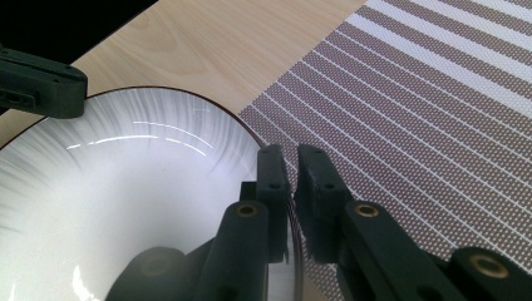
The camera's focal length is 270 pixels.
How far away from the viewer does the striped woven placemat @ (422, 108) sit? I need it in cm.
17.0 cm

